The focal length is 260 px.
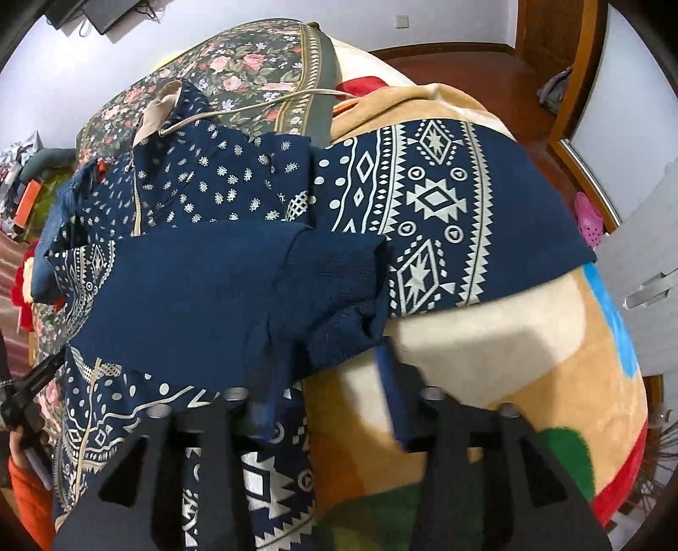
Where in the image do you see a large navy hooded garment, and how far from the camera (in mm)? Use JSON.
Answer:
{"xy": [423, 178], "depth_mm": 160}

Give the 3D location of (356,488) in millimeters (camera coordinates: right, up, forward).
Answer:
(13, -107, 102)

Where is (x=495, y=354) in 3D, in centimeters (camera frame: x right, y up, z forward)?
(8.9, -4.0, 11.7)

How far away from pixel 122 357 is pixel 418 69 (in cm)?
160.9

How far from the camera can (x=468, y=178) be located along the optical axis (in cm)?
15.0

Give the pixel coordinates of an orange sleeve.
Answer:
[25,487]

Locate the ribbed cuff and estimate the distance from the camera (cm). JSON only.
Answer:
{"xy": [343, 296], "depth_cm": 13.1}

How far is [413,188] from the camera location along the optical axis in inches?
6.36

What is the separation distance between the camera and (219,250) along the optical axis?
16.1cm

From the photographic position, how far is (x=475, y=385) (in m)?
0.12

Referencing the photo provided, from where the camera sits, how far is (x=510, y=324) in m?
0.12

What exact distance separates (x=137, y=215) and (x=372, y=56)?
47.9cm

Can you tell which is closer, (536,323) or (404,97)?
(536,323)

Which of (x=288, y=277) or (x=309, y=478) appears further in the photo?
(x=288, y=277)

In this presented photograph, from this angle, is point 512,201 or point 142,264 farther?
point 142,264

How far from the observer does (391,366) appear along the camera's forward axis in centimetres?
9.5

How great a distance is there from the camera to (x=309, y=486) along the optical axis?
0.313ft

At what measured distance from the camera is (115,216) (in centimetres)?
24.7

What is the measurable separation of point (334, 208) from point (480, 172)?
4.31 inches

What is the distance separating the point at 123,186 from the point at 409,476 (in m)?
0.43
